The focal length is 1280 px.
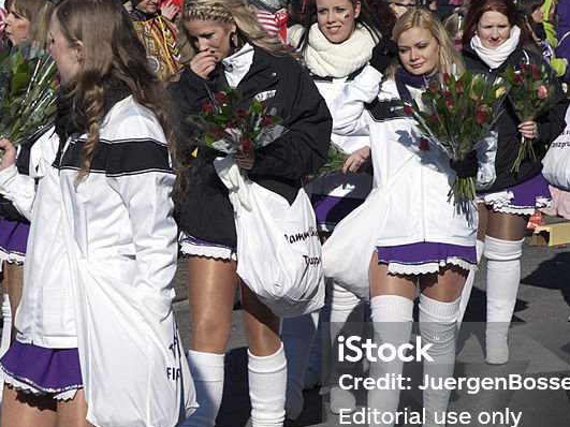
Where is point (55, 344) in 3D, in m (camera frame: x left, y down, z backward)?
(0.66, 0.38, -3.63)

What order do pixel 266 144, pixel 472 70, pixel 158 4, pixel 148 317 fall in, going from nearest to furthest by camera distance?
pixel 148 317
pixel 266 144
pixel 472 70
pixel 158 4

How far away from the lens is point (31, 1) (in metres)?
6.19

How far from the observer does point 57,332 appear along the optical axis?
363cm

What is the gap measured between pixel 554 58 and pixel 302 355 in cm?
394

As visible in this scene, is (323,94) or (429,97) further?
(323,94)

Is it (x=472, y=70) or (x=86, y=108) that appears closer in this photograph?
(x=86, y=108)

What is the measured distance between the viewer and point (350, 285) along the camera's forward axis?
5904 mm

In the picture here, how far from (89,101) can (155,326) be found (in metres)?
0.69

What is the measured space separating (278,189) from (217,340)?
697 mm

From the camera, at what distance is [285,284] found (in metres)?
5.24

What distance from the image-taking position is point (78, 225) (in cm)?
363

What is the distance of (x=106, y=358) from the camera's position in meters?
3.52

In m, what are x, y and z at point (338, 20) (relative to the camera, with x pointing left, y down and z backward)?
(-0.26, -0.95, -6.40)

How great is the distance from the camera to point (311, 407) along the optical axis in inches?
269

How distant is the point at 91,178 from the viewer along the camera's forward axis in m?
3.63

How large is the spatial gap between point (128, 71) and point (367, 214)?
7.24 feet

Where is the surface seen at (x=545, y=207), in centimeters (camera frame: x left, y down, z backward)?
(-153, -3, -763)

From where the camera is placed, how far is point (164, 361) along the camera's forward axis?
3.61 meters

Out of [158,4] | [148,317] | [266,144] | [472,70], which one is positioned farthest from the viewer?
[158,4]

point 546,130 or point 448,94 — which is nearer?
point 448,94

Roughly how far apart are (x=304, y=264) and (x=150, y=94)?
1681mm

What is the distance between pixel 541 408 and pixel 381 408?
138 centimetres
